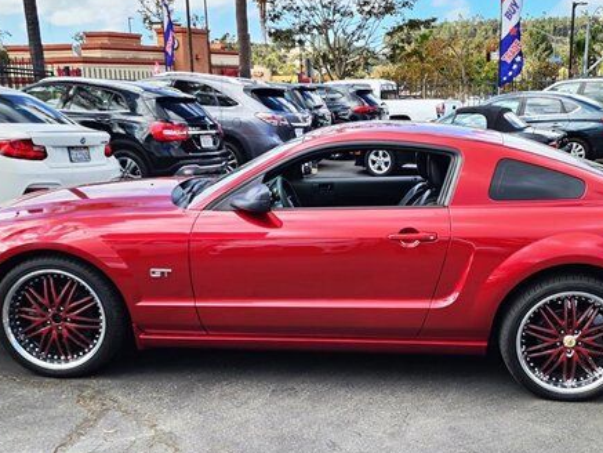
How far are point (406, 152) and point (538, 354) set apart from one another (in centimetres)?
132

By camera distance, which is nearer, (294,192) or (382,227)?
(382,227)

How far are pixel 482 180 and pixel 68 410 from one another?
2.47 metres

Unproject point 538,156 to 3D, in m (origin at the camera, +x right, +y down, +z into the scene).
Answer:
(1.30, -0.38, 3.82)

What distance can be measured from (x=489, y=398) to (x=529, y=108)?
10.7 metres

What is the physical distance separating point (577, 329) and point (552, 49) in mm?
68012

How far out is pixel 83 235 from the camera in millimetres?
3949

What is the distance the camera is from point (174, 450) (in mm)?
3262

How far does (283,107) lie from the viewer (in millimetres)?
12451

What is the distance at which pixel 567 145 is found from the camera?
41.6 ft

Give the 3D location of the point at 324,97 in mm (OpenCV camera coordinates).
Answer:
(622, -3289, 18409)

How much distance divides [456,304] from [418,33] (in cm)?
3346

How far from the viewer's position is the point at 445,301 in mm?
3691

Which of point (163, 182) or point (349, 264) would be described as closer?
point (349, 264)

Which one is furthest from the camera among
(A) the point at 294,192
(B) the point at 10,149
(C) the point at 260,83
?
(C) the point at 260,83

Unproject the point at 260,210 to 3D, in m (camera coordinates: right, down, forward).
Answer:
(-0.22, -0.08, 3.81)

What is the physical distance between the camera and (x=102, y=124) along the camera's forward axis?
978 centimetres

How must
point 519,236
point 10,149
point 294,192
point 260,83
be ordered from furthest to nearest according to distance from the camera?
1. point 260,83
2. point 10,149
3. point 294,192
4. point 519,236

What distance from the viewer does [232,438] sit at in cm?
336

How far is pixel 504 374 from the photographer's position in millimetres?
4070

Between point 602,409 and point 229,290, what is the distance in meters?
2.08

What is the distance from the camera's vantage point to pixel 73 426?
3522 mm

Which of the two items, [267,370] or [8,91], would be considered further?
[8,91]
